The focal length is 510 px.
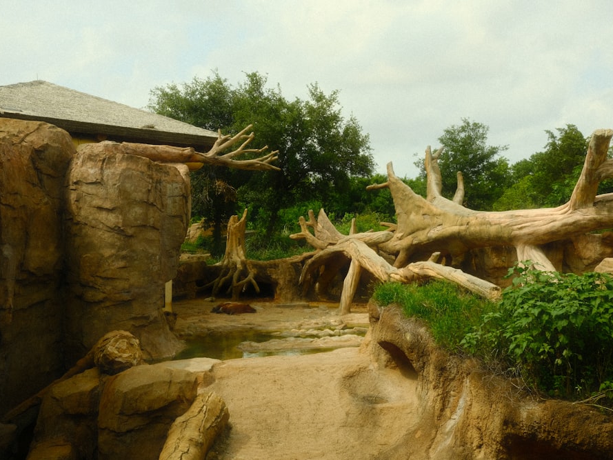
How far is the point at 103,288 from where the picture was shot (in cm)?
772

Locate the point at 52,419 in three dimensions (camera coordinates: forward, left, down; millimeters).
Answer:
(5666, 2806, 2092)

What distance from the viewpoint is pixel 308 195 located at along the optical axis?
22.8 metres

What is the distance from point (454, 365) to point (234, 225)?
12672 millimetres

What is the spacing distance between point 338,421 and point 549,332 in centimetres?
270

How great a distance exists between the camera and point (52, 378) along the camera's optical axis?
7.35m

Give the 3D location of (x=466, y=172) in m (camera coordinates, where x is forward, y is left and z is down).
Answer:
(21.34, -6.76, -2.45)

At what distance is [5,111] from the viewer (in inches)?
410

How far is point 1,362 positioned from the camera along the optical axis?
614cm

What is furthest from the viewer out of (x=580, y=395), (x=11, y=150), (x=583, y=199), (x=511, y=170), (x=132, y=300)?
(x=511, y=170)

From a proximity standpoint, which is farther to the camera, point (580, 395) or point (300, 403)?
point (300, 403)

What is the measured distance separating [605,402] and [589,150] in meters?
6.20

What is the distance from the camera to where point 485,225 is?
11.3 metres

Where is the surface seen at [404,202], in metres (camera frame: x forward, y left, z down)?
(13.63, -2.64, -0.74)

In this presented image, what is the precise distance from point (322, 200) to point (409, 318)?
17.5 m

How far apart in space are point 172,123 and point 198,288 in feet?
18.2

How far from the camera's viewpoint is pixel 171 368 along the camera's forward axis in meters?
5.75

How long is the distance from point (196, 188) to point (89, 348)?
1600 centimetres

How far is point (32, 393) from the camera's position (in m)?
6.84

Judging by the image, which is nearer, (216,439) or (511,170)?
(216,439)

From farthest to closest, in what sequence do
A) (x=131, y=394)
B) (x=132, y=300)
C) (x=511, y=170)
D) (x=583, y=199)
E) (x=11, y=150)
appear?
(x=511, y=170)
(x=583, y=199)
(x=132, y=300)
(x=11, y=150)
(x=131, y=394)

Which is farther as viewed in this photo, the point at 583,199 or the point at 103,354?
the point at 583,199

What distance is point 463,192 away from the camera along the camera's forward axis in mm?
13941
